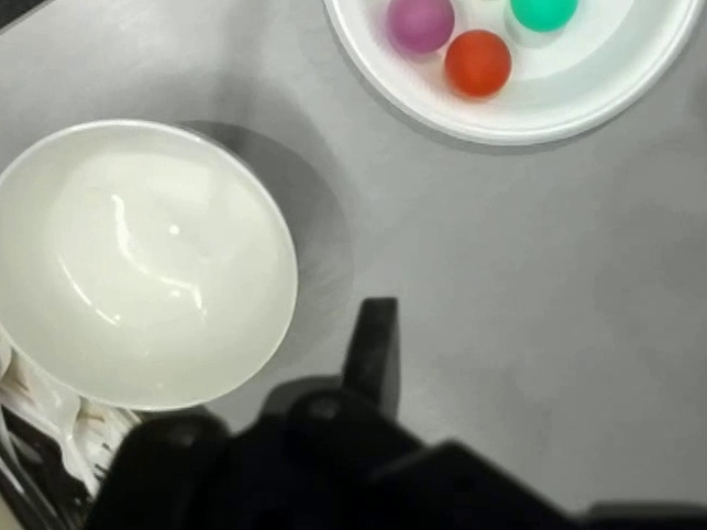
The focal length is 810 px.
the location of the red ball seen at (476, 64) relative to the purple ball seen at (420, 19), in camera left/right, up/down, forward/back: 3 cm to the right, 2 cm down and 1 cm forward
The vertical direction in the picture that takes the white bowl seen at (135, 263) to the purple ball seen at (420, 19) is up.
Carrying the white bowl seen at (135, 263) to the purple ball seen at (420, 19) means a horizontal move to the right in the frame.
